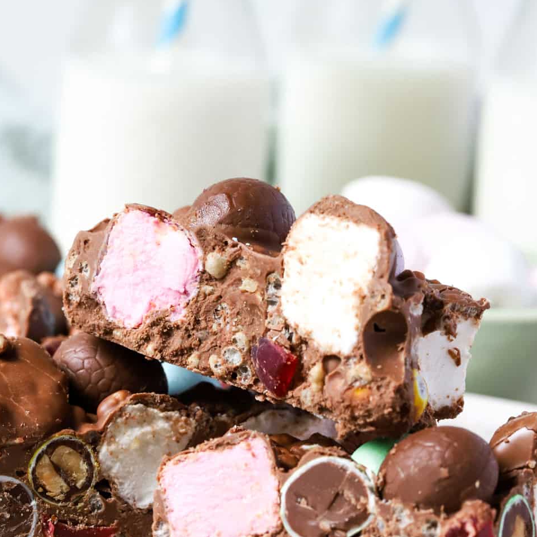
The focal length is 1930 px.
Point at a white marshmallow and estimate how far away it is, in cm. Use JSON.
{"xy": [328, 278], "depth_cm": 46.0}
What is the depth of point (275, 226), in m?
0.49
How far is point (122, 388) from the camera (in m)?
0.50
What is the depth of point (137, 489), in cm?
50.1
